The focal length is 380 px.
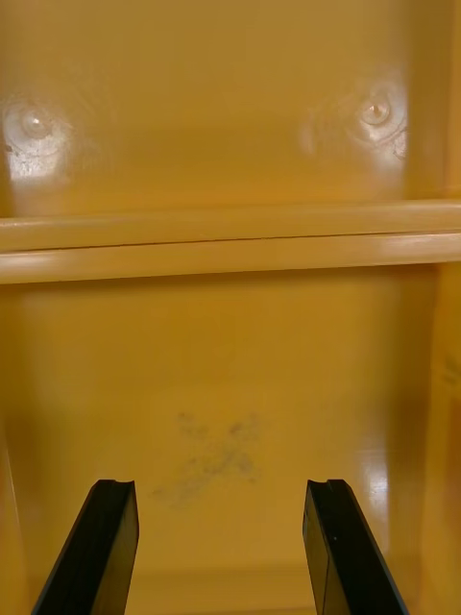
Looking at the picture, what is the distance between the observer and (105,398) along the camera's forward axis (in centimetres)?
26.0

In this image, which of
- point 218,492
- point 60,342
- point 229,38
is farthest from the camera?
point 218,492

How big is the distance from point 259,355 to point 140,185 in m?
0.13

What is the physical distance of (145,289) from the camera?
24.7 centimetres

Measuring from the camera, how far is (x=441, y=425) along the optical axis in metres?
0.26

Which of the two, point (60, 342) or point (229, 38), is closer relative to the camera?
point (229, 38)

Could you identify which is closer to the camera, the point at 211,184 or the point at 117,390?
the point at 211,184

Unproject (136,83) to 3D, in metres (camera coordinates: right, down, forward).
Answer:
(-0.051, -0.134, 0.225)

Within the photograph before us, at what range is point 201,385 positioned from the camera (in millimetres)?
260

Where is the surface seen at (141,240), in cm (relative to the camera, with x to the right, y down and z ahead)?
(-3.8, -3.2, 18.0)

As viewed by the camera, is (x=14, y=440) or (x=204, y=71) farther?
(x=14, y=440)

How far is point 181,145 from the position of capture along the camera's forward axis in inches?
9.15

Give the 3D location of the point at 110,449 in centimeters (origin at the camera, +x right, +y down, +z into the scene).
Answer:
(-7.9, 10.0, 26.7)

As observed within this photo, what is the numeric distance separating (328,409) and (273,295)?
0.09m

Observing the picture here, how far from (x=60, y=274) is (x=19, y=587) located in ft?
0.82

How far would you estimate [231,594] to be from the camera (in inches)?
11.47

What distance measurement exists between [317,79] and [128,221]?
0.15 meters

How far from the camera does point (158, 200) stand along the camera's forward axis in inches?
9.37

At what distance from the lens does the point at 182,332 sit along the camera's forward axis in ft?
0.83

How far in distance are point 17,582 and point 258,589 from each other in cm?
18.0

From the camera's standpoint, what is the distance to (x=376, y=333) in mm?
258

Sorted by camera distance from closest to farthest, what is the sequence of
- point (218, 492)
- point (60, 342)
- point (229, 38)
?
point (229, 38) → point (60, 342) → point (218, 492)
